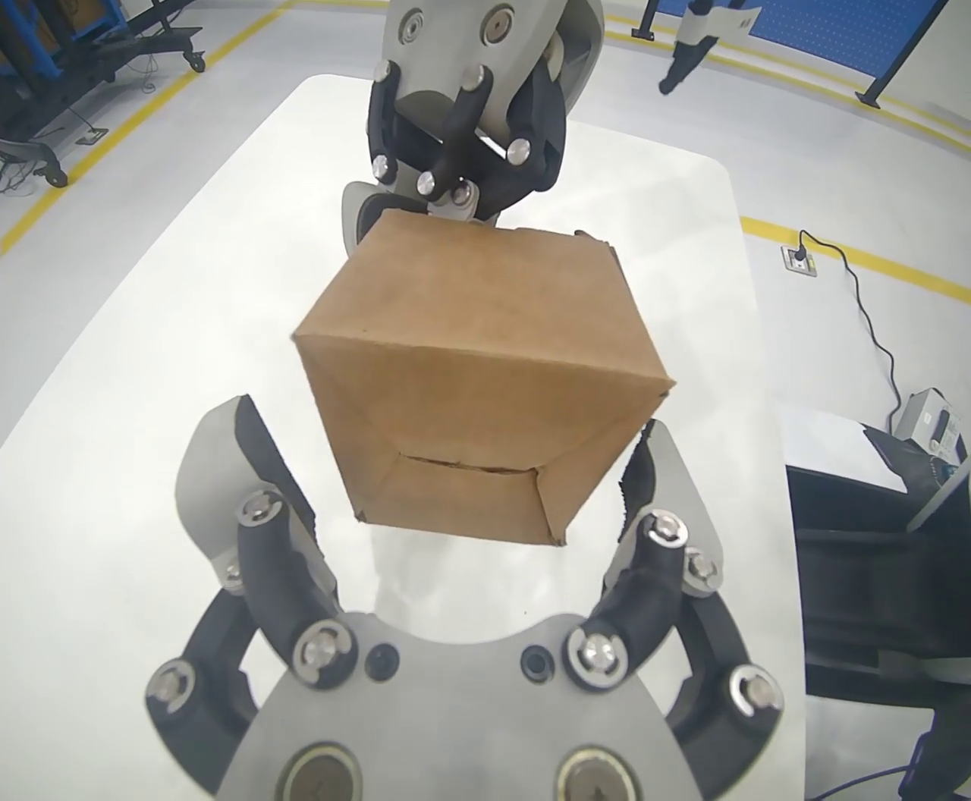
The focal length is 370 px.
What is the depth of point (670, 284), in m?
0.36
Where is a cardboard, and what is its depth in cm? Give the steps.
Position in the image: (483, 371)
Opposite edges: (299, 355), (659, 404)
Apparent span = √((659 - 299)² + (404 - 355)²) = 363 px
True span ≈ 8.7 cm
Distance from the camera = focal length · true span / apparent span = 370 · 8.7 / 363 = 8.9 cm
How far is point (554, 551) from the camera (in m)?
0.24
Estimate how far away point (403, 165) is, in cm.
14.3
